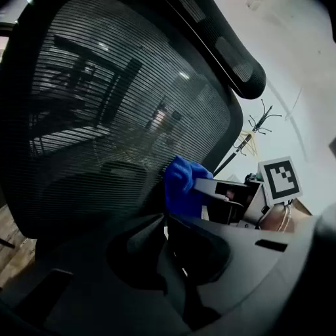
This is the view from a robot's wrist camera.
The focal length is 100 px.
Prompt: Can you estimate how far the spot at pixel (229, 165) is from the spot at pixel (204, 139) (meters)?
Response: 1.210 m

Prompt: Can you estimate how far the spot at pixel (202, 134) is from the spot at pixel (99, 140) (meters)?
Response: 0.225 m

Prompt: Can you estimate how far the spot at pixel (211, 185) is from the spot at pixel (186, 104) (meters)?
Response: 0.156 m

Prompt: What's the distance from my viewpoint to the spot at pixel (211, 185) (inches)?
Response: 6.5 in

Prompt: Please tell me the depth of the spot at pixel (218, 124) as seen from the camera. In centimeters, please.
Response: 25.3 cm

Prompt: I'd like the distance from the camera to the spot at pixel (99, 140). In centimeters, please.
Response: 11.6 cm

